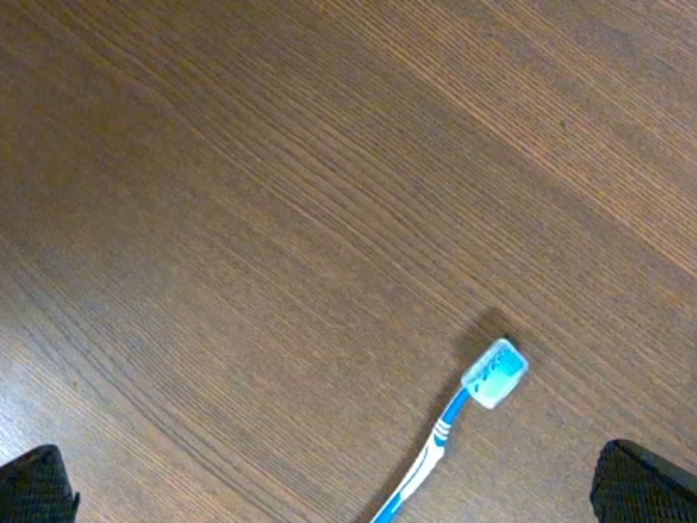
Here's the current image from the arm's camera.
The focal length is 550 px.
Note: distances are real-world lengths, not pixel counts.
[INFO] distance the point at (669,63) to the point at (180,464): 15.0 inches
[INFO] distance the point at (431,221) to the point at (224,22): 7.0 inches
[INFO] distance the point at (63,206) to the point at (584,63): 13.1 inches
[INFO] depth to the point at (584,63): 13.1 inches
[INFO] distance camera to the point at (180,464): 13.3 inches
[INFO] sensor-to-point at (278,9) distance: 13.6 inches
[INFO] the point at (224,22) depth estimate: 13.6 inches
